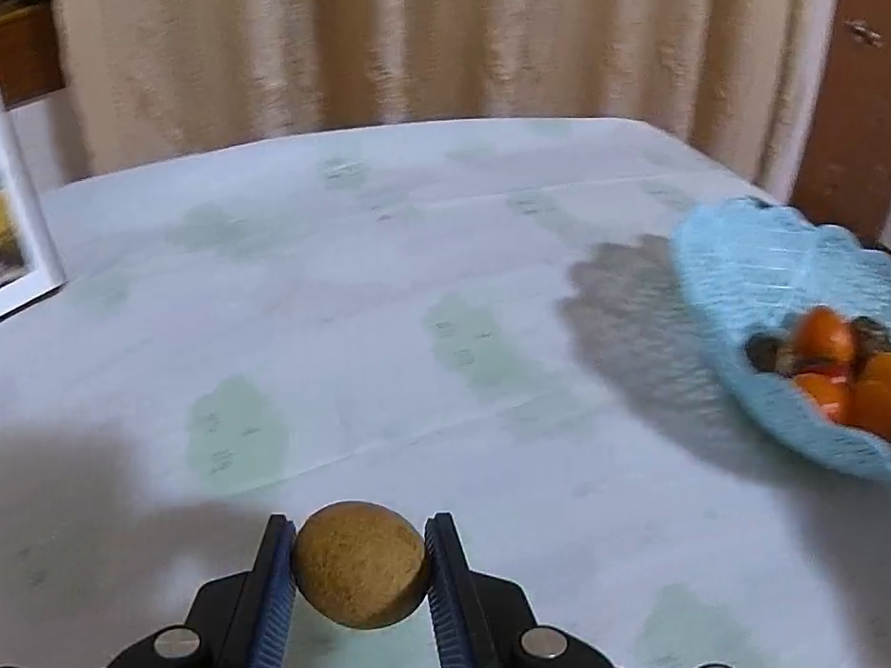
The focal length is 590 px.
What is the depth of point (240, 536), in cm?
20.9
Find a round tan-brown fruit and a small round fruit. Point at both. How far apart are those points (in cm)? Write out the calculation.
Round tan-brown fruit: at (357, 559), depth ≈ 10.4 cm
Small round fruit: at (823, 335), depth ≈ 23.9 cm
Difference across the image ≈ 25.3 cm
Depth difference = 23.9 - 10.4 = 13.5 cm
Straight-line distance = √(difference across the image² + depth difference²) = √(25.3² + 13.5²) = 28.7 cm
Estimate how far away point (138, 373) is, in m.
0.28
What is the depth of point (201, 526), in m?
0.21
